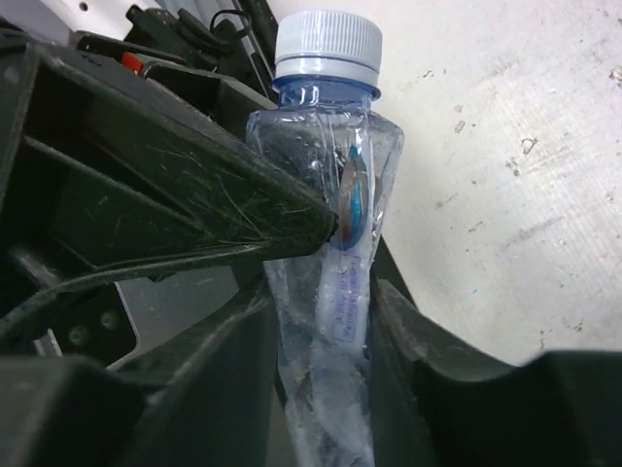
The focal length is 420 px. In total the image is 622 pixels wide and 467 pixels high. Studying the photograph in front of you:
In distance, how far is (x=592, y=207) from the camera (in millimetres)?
310

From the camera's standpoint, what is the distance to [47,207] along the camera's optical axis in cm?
12.4

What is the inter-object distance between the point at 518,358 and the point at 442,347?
290 mm

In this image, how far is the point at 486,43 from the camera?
36.4cm

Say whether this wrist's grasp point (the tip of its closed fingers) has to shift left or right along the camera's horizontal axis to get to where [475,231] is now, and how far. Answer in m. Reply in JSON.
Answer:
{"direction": "right", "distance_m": 0.136}

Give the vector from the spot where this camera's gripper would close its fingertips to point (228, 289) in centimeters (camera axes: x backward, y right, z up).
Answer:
(-32.7, -9.5, -4.4)

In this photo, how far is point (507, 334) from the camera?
0.332 metres

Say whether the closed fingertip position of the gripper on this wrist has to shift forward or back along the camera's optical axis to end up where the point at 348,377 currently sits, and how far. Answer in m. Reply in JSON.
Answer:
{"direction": "back", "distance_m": 0.024}

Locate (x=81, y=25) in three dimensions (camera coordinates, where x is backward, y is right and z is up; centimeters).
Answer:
(-35.4, -19.0, 17.2)

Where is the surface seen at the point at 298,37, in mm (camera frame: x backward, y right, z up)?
(-121, -3, 56)

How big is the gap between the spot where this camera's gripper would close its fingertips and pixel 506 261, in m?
0.245

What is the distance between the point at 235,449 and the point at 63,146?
0.287 feet

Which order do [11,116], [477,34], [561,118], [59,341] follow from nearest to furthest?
[11,116], [59,341], [561,118], [477,34]

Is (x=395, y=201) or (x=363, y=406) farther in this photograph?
(x=395, y=201)

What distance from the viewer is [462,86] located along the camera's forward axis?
371 millimetres

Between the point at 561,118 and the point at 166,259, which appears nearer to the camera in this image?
the point at 166,259

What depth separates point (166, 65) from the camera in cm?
14.8

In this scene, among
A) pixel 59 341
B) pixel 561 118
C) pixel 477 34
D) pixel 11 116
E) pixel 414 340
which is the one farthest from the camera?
pixel 477 34

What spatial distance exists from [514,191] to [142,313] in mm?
451

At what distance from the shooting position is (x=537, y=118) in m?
0.336

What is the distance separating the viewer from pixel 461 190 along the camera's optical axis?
1.186 feet

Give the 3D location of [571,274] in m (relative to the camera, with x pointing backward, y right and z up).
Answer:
(-0.313, 0.201, -0.032)

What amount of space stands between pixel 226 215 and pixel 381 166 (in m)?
0.043

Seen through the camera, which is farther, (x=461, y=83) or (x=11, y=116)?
(x=461, y=83)

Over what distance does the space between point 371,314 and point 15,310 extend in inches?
4.08

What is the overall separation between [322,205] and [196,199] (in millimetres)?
33

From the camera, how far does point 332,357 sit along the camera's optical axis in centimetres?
12.4
